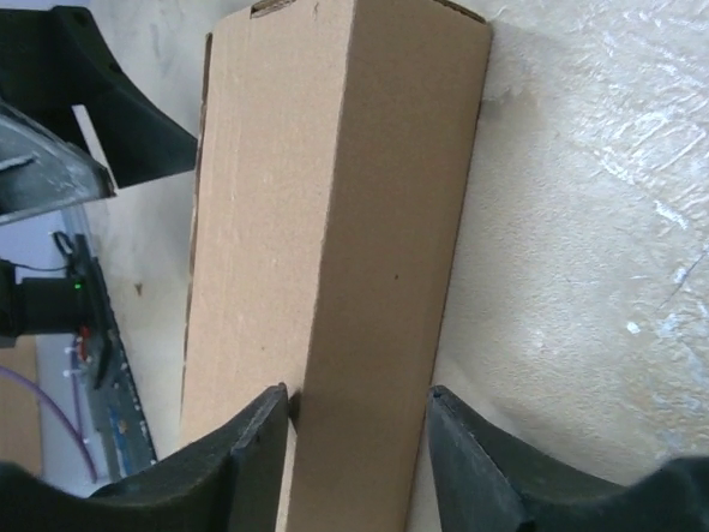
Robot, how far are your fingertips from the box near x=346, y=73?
0.083 m from the fingertips.

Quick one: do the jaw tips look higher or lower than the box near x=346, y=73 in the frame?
In the frame, the jaw tips appear lower than the box near x=346, y=73.

